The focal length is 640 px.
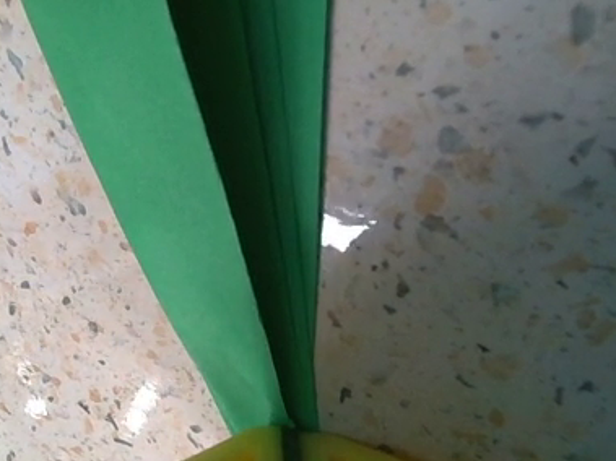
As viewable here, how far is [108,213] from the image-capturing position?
9.4cm

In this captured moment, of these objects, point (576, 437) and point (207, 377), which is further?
point (207, 377)

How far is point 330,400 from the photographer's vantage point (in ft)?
0.283

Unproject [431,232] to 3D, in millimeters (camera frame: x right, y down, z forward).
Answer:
(14, 0, 71)

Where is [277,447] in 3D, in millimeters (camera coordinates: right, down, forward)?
(-4, 28, 82)

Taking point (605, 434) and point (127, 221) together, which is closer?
point (605, 434)

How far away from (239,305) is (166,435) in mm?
37

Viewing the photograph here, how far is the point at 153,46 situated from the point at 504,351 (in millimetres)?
53

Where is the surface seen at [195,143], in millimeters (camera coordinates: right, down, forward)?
(-14, -11, 77)

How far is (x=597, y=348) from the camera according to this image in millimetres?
67

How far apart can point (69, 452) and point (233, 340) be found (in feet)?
0.194

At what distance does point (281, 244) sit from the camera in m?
0.078

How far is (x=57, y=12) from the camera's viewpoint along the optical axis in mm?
81

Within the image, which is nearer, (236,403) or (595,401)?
(595,401)

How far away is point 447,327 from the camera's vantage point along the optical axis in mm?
74

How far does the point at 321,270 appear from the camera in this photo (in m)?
0.079

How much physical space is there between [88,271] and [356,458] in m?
0.051

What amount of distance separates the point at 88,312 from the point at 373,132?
61 millimetres

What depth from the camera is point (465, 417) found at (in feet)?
0.254

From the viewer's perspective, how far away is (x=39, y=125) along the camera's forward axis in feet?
0.307
